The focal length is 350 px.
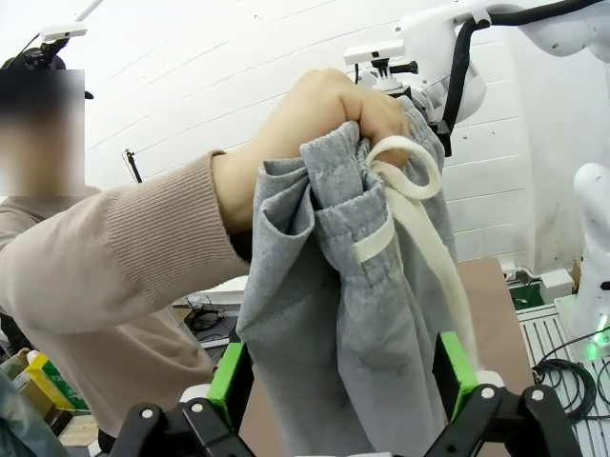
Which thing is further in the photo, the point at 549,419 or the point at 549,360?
the point at 549,360

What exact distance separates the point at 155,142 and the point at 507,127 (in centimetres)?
200.4

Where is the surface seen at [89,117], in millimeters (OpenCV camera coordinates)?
(-1538, -821, 2030)

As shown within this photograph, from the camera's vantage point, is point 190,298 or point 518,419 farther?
point 190,298

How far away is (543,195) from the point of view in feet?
4.84

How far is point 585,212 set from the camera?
53.9 centimetres

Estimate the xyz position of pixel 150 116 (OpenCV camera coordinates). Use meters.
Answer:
(-0.959, -0.720, 1.913)

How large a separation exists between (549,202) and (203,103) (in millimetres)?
1967

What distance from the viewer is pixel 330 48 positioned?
1518 millimetres

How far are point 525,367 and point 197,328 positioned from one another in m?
2.10

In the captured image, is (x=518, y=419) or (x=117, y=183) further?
(x=117, y=183)

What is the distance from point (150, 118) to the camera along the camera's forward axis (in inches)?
75.65

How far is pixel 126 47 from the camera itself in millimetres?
1721

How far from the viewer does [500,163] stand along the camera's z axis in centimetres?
149.6

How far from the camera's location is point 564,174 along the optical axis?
4.567ft

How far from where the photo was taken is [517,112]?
4.463 feet

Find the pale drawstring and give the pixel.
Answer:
(410,219)

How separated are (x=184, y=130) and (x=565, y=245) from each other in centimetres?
230.8
